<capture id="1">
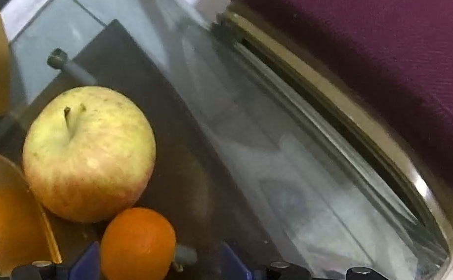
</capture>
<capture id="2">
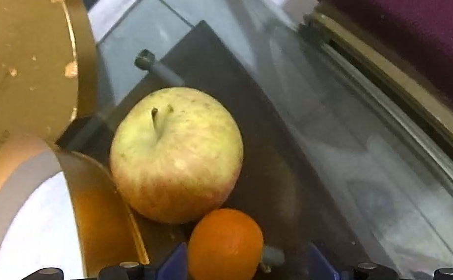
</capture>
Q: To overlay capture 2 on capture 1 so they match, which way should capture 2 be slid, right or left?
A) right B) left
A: B) left
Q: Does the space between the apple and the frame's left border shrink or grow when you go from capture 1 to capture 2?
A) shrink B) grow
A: B) grow
